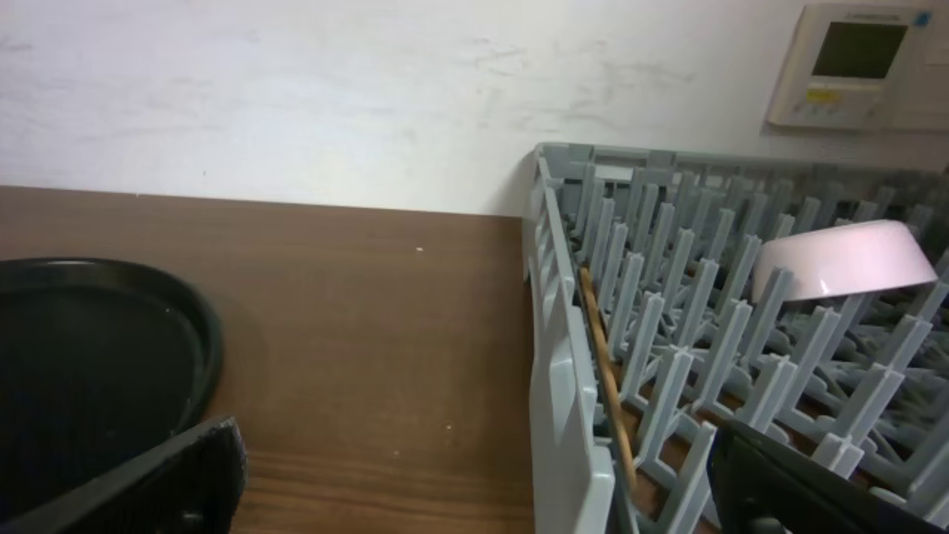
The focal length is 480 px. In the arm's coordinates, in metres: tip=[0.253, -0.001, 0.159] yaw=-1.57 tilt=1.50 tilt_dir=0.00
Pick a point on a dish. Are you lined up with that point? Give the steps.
Dish: pixel (845, 260)
Going straight down, the gripper lands: below the picture
Gap right in the picture ~ 0.264 m
Gap up in the picture ~ 0.231 m
Picture right, in the arm's axes = (cos(yaw), sin(yaw)) = (cos(-1.57), sin(-1.57)) = (0.001, -1.000)
Picture up, in the arm's axes = (-sin(yaw), cos(yaw)) = (1.000, 0.001)
Move = gap right * picture right + gap up * picture up = 0.264 * (0.001, -1.000) + 0.231 * (1.000, 0.001) = (0.231, -0.264) m
Target = tip + move = (0.253, -0.001) + (0.231, -0.264) = (0.484, -0.265) m
Length of the move = sqrt(0.231**2 + (-0.264)**2) = 0.351 m
Lined up (within 0.02 m)? 0.351 >= 0.02, so no
